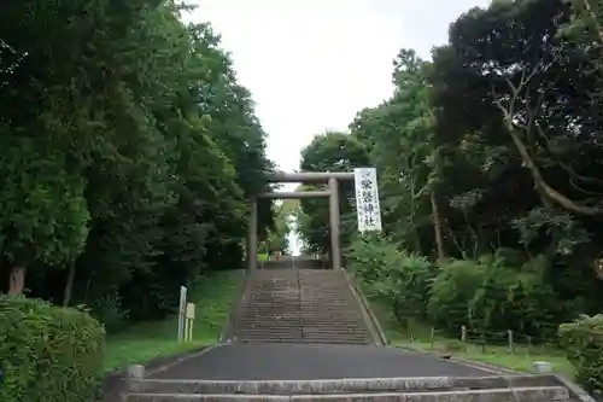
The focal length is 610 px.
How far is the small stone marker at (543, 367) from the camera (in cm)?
871.1
